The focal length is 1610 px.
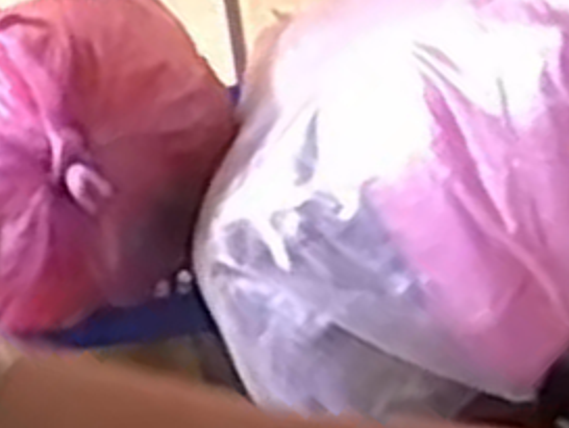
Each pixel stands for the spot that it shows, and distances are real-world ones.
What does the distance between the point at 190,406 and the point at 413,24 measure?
2.557 ft

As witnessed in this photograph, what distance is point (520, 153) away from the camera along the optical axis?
110.5 centimetres

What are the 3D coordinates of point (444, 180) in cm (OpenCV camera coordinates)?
(11.4, -2.4, 114.5)

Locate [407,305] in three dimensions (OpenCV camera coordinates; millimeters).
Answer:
(88, 66, 1158)

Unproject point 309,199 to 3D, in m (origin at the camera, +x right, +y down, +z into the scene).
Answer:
(0.019, -0.011, 1.200)

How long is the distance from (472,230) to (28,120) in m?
0.34

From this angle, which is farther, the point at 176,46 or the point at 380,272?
the point at 176,46

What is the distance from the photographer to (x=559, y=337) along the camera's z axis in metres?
1.12

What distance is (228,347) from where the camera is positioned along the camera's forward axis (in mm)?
1230

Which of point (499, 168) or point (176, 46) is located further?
point (176, 46)

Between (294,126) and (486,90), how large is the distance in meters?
0.17

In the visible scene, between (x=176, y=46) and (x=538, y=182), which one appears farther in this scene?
(x=176, y=46)

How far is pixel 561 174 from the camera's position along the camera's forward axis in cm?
108.9

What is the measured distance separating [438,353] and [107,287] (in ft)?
0.94

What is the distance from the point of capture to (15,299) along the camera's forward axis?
126.9cm

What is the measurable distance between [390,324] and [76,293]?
0.27 metres

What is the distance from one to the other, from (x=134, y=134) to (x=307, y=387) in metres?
0.23

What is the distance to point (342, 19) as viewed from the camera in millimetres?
1232

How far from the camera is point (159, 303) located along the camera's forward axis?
4.430 ft

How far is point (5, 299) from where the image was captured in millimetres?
1268

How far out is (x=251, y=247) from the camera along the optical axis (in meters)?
1.21
